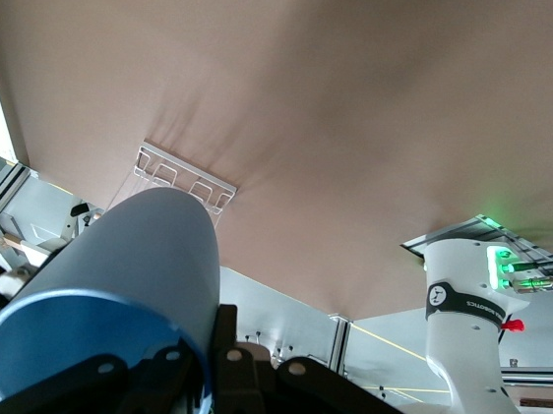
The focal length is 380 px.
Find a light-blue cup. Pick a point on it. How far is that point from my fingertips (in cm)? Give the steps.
Where the fingertips would meet: at (215, 326), depth ≈ 16.4 cm
Light-blue cup: at (132, 287), depth ≈ 11.8 cm
Forward = object depth − fingertip depth = 11.8 − 16.4 = -4.6 cm
Right of the fingertips ≈ -2.3 cm
Down from the fingertips ≈ -2.9 cm
Total distance = √(forward² + right² + down²) = √((-4.6)² + (-2.3)² + (-2.9)²) = 5.9 cm
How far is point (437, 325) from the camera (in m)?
0.646
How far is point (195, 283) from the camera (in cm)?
14.0
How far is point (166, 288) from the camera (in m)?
0.126
